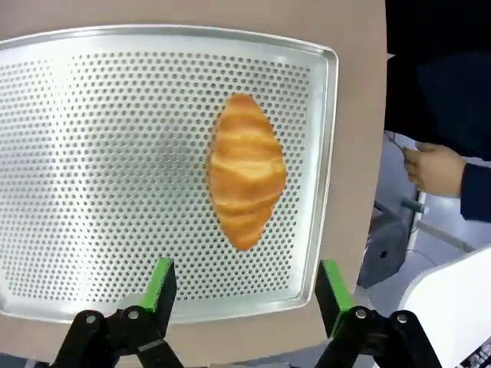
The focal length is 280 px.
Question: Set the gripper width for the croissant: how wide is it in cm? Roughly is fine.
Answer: 7 cm

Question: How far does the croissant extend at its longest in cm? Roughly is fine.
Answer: 14 cm

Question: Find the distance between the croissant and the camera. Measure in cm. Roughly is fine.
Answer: 22 cm

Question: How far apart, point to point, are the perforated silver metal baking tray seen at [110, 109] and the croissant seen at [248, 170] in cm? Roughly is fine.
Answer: 14 cm

